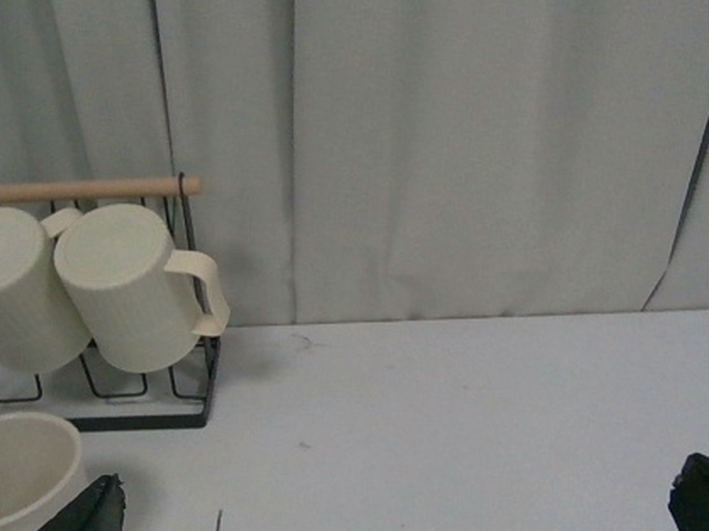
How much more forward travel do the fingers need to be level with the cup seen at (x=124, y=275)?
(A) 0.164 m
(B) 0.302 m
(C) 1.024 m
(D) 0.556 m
(B)
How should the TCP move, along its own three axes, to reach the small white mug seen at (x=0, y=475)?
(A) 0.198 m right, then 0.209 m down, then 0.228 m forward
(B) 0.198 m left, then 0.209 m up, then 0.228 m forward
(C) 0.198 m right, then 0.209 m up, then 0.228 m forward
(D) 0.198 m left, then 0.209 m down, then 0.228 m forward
(D)
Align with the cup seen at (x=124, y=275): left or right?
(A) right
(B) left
(B)
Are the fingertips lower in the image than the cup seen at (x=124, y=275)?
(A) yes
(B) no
(A)
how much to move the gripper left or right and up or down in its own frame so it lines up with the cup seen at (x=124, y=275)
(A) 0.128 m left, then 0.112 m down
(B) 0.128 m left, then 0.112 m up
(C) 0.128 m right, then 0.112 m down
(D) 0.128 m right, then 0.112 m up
(A)
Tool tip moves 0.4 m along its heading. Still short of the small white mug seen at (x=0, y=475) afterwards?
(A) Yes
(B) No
(B)
